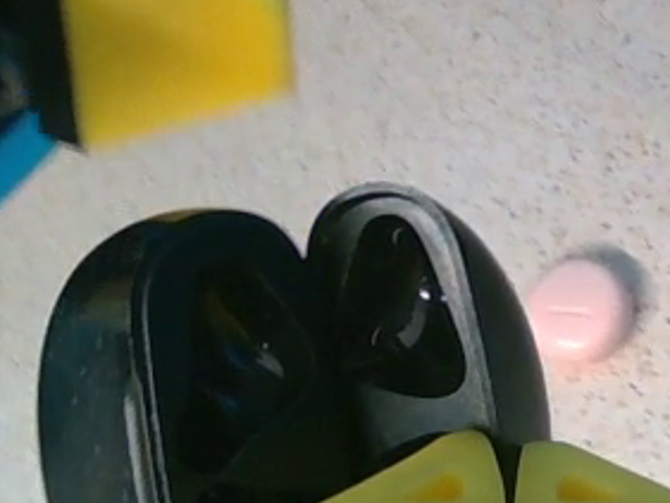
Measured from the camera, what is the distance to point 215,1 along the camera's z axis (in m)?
0.147

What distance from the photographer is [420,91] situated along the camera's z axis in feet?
1.783

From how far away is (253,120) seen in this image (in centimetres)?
60.4

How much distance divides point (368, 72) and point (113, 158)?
0.627ft

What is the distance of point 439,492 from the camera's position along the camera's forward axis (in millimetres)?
82

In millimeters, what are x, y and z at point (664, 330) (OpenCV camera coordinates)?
(145, 36, 403)

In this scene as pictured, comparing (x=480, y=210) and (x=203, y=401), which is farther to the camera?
(x=480, y=210)

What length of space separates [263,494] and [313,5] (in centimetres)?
56.9

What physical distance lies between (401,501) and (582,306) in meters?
0.344

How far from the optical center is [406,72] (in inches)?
21.91

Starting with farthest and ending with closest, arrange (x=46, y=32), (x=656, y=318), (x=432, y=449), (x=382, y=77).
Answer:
(x=382, y=77), (x=656, y=318), (x=46, y=32), (x=432, y=449)

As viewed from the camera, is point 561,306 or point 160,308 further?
point 561,306

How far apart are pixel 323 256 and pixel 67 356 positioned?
0.027 m

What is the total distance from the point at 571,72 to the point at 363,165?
129 millimetres

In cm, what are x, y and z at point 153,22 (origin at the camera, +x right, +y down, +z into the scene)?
(-2.9, -3.7, 15.6)

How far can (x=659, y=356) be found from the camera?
1.307 ft

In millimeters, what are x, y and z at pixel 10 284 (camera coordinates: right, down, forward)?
(-203, 19, 642)

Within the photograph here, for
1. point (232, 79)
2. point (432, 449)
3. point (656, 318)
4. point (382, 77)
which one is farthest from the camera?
point (382, 77)

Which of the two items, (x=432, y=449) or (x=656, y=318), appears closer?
(x=432, y=449)

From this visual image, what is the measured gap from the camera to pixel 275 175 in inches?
22.44

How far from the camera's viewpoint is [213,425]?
0.300 feet

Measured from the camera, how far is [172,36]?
155mm

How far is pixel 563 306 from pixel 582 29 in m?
0.178
